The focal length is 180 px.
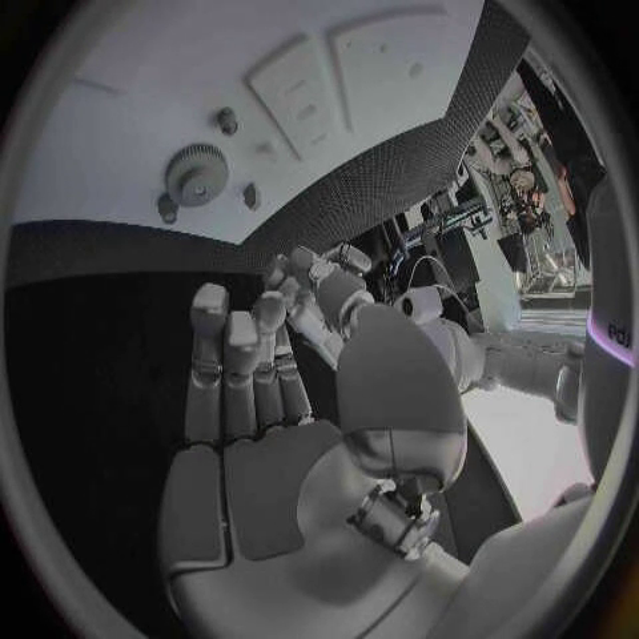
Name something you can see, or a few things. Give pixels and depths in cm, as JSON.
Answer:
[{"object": "gear", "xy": [197, 175], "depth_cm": 12.0}]

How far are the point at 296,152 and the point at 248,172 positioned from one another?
57 mm

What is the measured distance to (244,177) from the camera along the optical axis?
0.570 feet

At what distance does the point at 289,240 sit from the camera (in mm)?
416

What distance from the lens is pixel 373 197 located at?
375mm

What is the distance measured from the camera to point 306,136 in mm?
153

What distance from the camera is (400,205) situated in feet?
1.594

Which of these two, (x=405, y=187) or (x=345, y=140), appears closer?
(x=345, y=140)

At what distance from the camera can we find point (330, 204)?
33.6 cm

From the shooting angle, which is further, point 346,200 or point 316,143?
point 346,200

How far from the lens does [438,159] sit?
0.274 m

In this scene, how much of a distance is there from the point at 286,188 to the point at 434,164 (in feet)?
1.128

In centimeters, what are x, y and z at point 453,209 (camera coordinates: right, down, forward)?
(79.9, -50.5, 77.8)

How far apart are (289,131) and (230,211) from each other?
0.121 meters

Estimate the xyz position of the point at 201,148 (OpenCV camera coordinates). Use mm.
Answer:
(-98, -119, 111)

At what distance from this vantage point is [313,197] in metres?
0.288

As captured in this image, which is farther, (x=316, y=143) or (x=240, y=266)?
(x=240, y=266)

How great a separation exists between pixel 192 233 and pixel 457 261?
4.215 feet
